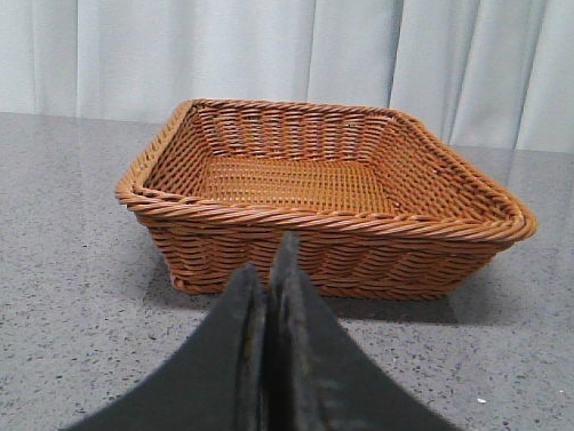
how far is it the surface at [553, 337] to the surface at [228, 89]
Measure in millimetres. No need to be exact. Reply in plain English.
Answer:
distance from the surface at [553, 337] to the surface at [228, 89] is roughly 553 millimetres
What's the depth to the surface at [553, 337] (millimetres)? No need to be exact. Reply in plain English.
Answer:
The surface at [553, 337] appears at a camera distance of 335 millimetres.
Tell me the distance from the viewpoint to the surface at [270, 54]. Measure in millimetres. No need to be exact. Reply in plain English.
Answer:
The camera sees the surface at [270, 54] at a depth of 749 millimetres.
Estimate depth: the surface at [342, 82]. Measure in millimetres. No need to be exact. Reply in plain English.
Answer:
The photo places the surface at [342, 82] at a depth of 764 millimetres.
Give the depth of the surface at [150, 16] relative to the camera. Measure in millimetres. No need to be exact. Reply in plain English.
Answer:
In camera coordinates, the surface at [150, 16] has a depth of 728 millimetres.
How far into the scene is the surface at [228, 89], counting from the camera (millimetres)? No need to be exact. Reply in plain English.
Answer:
In this image, the depth of the surface at [228, 89] is roughly 770 millimetres.
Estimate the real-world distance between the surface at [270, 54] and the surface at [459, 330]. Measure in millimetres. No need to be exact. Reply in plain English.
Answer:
The surface at [459, 330] lies at a distance from the surface at [270, 54] of about 519 millimetres.
